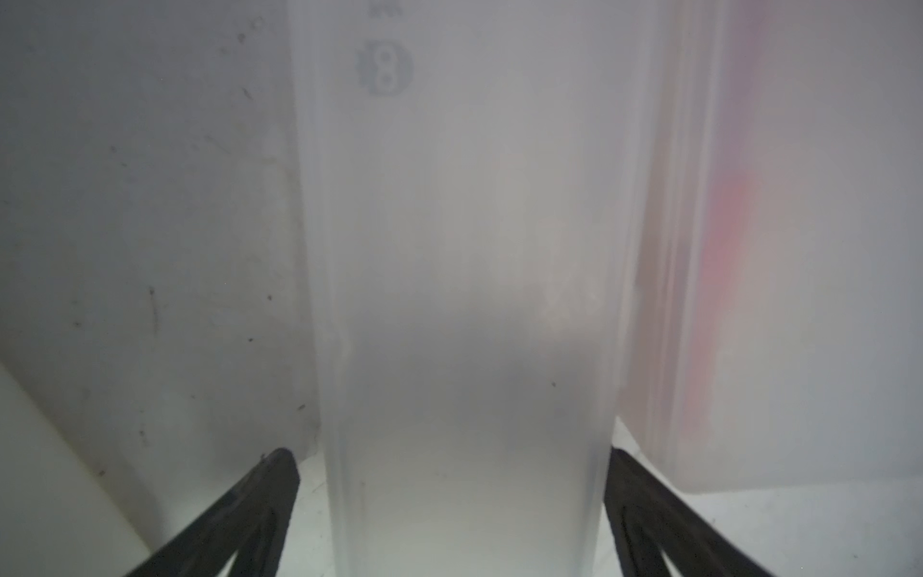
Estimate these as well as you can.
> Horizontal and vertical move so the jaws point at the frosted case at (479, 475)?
0.8 cm right; 1.2 cm down
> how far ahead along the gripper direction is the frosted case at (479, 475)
0.5 cm
